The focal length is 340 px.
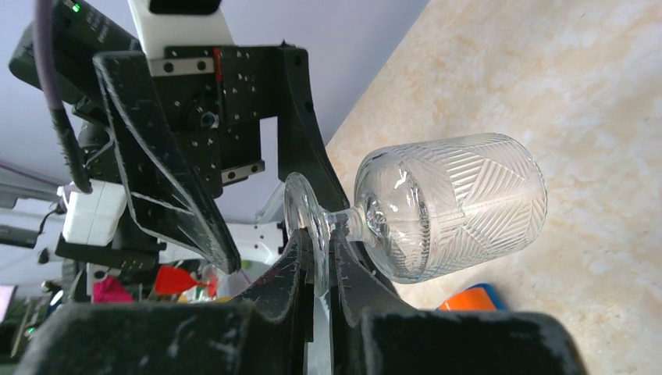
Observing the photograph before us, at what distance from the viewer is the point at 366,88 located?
2.733 feet

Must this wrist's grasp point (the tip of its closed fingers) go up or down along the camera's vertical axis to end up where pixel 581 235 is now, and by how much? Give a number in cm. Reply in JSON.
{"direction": "down", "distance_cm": 3.3}

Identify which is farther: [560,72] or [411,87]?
[411,87]

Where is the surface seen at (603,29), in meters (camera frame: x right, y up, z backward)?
(0.348, 0.206, -0.428)

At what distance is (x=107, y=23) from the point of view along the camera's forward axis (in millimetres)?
228

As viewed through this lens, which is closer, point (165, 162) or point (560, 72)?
point (165, 162)

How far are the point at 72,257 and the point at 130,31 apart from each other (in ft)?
1.283

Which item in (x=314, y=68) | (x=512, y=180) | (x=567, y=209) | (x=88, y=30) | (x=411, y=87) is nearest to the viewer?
(x=512, y=180)

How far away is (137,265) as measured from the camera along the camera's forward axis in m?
0.487

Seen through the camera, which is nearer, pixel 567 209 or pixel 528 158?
pixel 528 158

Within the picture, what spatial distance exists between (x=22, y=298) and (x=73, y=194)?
3.550 m

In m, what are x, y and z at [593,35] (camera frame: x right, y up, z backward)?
(0.342, 0.201, -0.434)

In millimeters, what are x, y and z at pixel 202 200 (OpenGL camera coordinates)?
(-65, -5, -171)

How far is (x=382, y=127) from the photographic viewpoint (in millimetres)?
691

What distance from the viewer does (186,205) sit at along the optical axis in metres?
0.179

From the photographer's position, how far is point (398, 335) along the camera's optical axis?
0.032 m

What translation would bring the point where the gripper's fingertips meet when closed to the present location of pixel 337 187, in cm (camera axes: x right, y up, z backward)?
(0.8, 2.2, -7.0)

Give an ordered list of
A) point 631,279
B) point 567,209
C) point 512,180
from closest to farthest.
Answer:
point 512,180, point 631,279, point 567,209

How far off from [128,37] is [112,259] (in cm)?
34.7

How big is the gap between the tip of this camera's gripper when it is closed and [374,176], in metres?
0.036

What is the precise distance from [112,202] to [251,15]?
17.28 inches

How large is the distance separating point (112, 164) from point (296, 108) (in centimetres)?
19.0

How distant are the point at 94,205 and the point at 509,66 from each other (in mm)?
597

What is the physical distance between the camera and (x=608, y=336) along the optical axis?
35.5 cm

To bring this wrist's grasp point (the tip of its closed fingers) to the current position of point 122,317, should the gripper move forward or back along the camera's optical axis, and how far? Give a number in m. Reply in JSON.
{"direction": "back", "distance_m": 0.116}

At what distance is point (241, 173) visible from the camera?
10.08 inches

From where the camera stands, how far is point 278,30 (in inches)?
26.34
